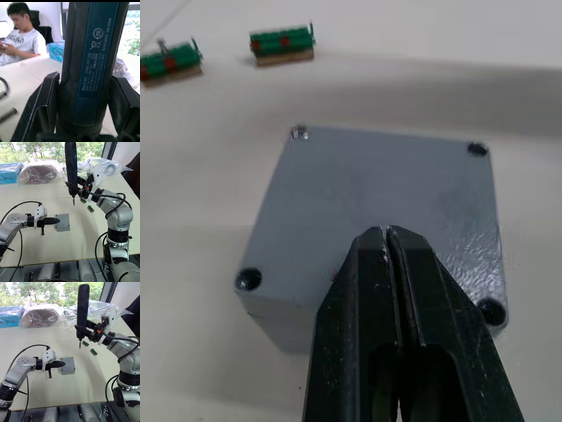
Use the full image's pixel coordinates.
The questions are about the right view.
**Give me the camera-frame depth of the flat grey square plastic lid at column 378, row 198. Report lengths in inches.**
approx. 4.5 inches

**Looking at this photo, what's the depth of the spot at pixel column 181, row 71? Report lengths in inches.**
approx. 10.2 inches

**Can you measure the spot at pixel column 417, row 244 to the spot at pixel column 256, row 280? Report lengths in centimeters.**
approx. 4.8 centimeters

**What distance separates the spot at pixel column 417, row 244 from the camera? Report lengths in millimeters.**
approx. 91 millimeters

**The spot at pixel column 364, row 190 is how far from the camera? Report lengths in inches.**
approx. 4.6 inches

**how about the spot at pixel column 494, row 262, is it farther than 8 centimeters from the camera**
yes

